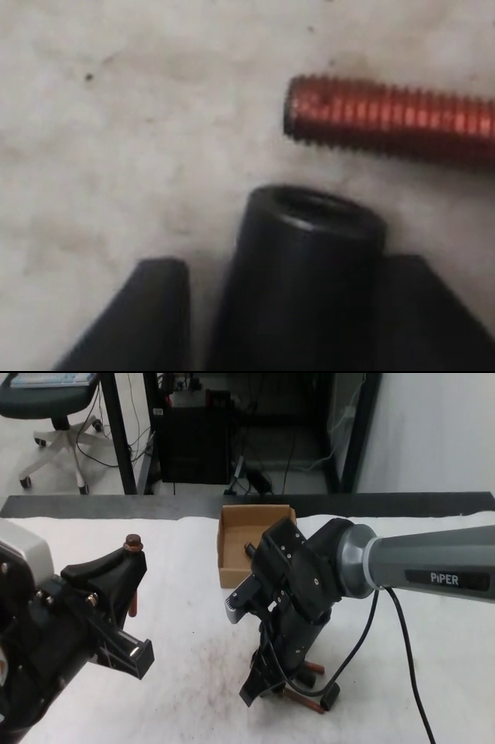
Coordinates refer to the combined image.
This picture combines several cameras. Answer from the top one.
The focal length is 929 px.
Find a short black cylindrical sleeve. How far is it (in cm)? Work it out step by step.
Position in the image: (290, 338)
Edges: (214, 322), (357, 363)
Apparent span = sqrt((357 - 214)^2 + (363 - 322)^2) = 149 px
Real span ≈ 1.8 cm
Depth = focal length * real span / apparent span = 929 * 1.8 / 149 = 11.2 cm
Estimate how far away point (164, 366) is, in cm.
9.5
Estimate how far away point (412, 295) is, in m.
0.103
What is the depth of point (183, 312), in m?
0.105
